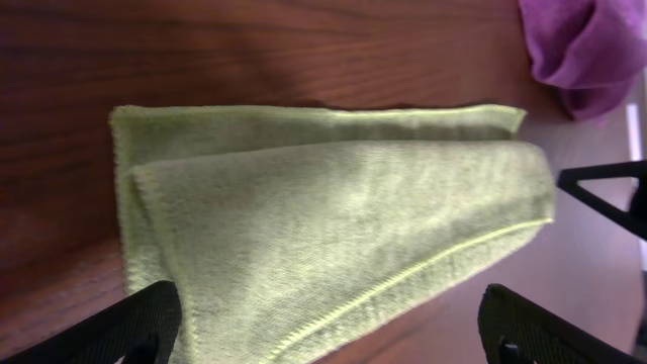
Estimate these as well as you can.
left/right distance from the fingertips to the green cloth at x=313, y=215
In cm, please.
left 0.5 centimetres
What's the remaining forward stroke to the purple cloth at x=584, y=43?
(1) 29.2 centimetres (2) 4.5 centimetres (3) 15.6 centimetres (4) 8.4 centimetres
(1)
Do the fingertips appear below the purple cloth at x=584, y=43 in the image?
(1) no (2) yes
(2)
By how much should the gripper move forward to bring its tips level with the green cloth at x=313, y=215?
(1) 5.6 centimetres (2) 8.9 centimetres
(1)
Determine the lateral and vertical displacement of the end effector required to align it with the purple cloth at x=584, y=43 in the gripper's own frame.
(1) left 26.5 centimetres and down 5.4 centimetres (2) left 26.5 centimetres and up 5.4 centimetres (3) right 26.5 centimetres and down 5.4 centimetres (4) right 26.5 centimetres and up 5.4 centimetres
(4)
